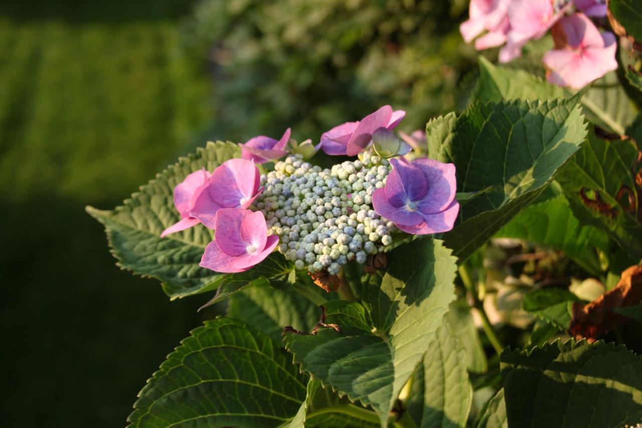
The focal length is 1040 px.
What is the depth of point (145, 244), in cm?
52.8
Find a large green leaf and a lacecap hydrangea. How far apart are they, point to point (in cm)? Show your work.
Large green leaf: pixel (391, 333), depth ≈ 42.9 cm
Lacecap hydrangea: pixel (320, 200), depth ≈ 43.7 cm
Gap across the image ≈ 6.3 cm
Depth gap = 43.7 - 42.9 = 0.8 cm
Straight-line distance = sqrt(gap across the image^2 + depth gap^2) = sqrt(6.3^2 + 0.8^2) = 6.4 cm
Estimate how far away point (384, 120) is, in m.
0.464
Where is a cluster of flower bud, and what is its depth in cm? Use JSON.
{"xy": [326, 210], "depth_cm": 43.4}
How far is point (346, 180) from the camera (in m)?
0.451
